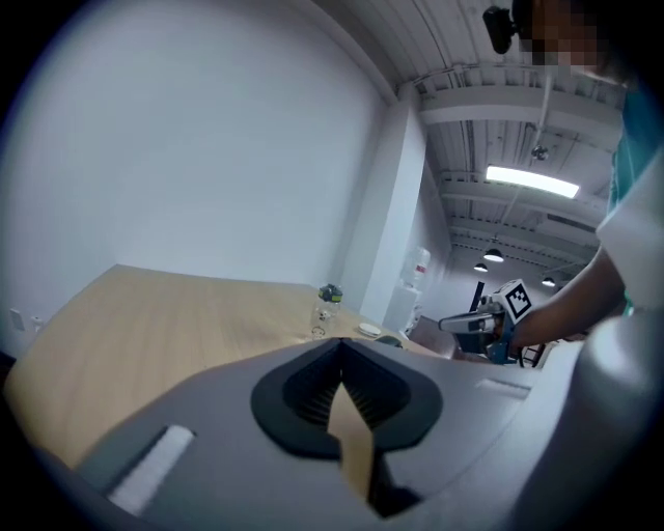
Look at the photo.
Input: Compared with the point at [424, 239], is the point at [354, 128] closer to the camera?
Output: Yes.
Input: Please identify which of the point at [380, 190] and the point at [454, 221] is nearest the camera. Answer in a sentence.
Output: Of the point at [380, 190] and the point at [454, 221], the shallower in depth is the point at [380, 190].
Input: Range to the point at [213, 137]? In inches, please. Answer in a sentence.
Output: From the viewpoint of this photo, the point at [213, 137] is 16.9 inches away.
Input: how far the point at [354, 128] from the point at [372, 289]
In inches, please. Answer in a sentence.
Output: The distance of the point at [354, 128] from the point at [372, 289] is about 46.2 inches.
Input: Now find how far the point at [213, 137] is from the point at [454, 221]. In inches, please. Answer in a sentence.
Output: From the point at [454, 221] to the point at [213, 137] it is 188.8 inches.
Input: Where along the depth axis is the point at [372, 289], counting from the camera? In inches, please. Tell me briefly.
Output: The point at [372, 289] is at a depth of 44.0 inches.
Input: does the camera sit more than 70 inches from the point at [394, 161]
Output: No.
